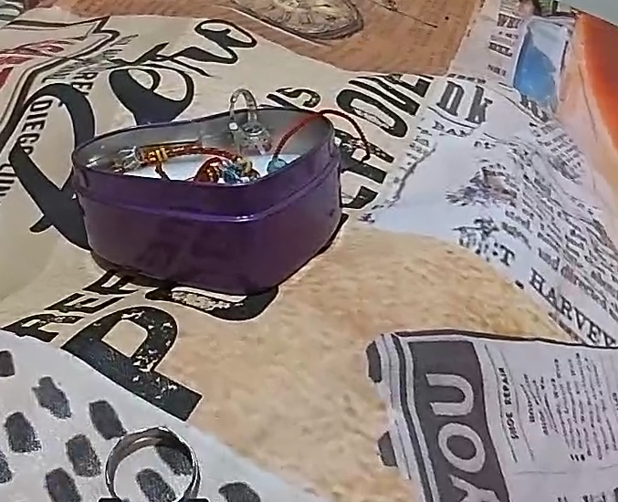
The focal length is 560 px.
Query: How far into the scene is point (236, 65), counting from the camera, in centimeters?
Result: About 35 centimeters
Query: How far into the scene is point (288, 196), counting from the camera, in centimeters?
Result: About 17 centimeters
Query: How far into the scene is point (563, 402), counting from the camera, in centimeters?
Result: About 18 centimeters
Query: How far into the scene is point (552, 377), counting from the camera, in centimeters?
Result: About 18 centimeters
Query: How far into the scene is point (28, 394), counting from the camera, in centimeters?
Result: About 13 centimeters
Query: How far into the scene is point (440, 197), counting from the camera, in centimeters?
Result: About 25 centimeters
